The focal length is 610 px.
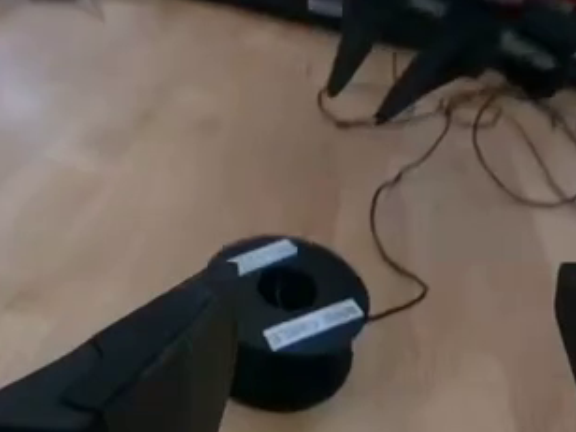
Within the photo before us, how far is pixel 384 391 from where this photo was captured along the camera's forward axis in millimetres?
258

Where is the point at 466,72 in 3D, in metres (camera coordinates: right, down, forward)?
(0.108, -0.087, 0.355)

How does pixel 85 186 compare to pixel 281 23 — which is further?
pixel 281 23

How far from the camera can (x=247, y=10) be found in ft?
2.08

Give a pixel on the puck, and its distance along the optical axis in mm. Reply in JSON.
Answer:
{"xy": [287, 324], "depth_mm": 236}

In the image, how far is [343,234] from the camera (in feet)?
1.12

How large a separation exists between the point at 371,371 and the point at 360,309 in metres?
0.03

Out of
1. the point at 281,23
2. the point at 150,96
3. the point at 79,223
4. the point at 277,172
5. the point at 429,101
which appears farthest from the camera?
the point at 281,23

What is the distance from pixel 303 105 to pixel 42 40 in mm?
212

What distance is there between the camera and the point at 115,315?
270 millimetres

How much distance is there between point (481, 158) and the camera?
44.5cm

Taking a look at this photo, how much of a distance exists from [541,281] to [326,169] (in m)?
0.15

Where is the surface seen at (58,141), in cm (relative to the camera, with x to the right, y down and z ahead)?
(-13.5, -4.5, 37.3)

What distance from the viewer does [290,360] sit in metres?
0.23

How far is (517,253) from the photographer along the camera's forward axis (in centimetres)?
35.3

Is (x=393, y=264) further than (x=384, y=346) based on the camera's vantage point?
Yes

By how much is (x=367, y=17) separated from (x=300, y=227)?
0.13m

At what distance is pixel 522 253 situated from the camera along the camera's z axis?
35.4cm
